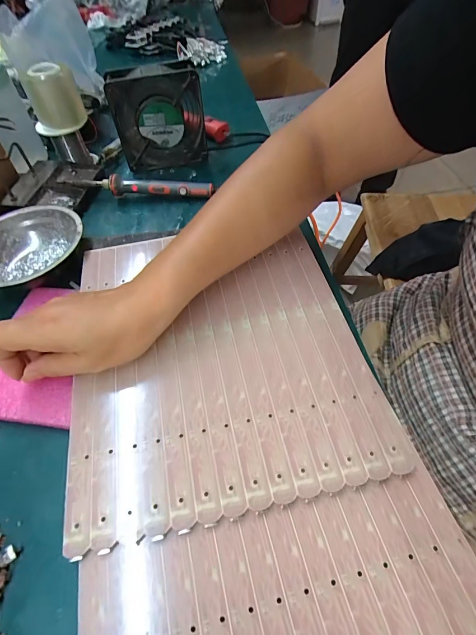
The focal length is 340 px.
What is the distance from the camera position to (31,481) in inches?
10.04

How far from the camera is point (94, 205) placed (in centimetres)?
46.5

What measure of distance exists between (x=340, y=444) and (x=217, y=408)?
9.6 centimetres

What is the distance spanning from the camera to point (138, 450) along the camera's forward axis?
0.249 m

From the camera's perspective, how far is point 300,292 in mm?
332

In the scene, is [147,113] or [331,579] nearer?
[331,579]

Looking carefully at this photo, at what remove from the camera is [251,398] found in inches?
10.62

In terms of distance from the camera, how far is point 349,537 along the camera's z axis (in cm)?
21.9

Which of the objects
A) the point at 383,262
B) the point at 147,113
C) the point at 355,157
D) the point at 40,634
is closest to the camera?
the point at 40,634

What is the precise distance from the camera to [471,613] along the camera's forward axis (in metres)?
0.196

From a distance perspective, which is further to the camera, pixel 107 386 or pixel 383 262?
pixel 383 262

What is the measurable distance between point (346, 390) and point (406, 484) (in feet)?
0.242

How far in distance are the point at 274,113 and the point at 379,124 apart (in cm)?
116.8

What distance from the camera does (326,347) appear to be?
11.68 inches

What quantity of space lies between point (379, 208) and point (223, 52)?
52.7 cm

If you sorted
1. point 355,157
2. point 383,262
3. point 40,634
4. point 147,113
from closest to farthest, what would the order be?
point 40,634
point 355,157
point 147,113
point 383,262

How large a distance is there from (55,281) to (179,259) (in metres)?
0.183

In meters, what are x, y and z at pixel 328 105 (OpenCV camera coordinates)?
(0.077, -0.181, 0.291)

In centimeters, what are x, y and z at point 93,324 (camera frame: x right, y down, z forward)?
(-10.8, 0.5, 25.6)

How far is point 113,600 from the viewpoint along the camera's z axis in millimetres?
204

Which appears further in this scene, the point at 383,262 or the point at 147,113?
the point at 383,262

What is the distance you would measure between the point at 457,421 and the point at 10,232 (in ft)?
1.681

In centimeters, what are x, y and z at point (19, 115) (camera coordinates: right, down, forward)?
(-32.2, -29.7, 50.1)
